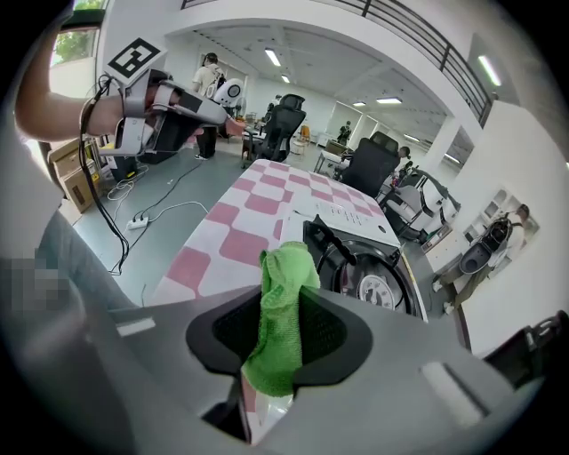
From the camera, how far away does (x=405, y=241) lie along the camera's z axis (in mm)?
1807

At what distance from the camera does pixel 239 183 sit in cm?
38.4

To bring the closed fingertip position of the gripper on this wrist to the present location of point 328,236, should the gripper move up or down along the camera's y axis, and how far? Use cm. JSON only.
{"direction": "up", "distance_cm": 3.2}

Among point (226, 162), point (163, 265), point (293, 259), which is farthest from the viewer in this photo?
point (226, 162)

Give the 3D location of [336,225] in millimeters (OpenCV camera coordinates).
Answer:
(91, 6, 220)

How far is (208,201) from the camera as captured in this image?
4.436 feet

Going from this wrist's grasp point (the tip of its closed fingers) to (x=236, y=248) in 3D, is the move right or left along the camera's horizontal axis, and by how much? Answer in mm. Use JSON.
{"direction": "left", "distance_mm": 80}

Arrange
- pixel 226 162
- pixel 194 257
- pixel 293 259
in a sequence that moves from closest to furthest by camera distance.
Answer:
pixel 293 259 < pixel 194 257 < pixel 226 162

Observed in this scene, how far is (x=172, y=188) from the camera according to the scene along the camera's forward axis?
1.346 m

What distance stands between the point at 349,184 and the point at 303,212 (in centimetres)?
156.3

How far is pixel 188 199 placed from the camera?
1.294 meters

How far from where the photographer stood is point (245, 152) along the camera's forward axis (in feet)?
8.506

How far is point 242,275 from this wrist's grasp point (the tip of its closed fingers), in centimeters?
12.0

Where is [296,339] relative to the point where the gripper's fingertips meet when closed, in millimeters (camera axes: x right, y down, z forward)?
(17, 37, -24)

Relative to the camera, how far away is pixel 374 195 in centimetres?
141.2

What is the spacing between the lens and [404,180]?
5.709 feet

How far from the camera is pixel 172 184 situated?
1394 millimetres

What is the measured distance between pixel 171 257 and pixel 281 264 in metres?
1.179

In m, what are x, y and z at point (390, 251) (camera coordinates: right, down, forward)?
(0.206, 0.058, 0.213)

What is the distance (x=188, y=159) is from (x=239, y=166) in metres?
0.954

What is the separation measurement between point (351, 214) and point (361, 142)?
61.67 inches

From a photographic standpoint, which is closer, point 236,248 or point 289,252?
point 289,252

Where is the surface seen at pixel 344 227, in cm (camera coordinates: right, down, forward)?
(10.7, 0.9, 22.3)

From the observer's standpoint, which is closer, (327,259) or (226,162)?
(327,259)

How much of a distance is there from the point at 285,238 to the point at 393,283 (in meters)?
0.184

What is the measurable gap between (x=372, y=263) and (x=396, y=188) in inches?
51.53

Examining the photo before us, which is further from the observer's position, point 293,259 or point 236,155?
point 236,155
